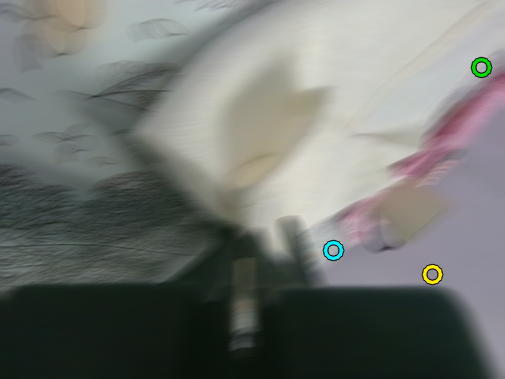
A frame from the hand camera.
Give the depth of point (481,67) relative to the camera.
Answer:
About 32.3 centimetres.
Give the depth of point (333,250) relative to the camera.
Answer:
About 70.1 centimetres.
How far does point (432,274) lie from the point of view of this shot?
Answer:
About 82.9 centimetres.
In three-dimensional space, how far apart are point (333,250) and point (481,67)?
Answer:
About 46.3 centimetres.
